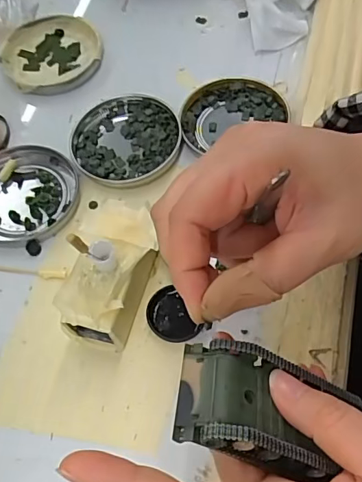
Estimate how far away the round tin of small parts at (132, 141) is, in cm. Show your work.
Edge pixels: (69, 143), (181, 143)
True size ≈ 8.1 cm
Size in the image = 181 - 69 = 112 px
Focal length ≈ 460 px
Depth = focal length × true size / size in the image = 460 × 8.1 / 112 = 33.3 cm
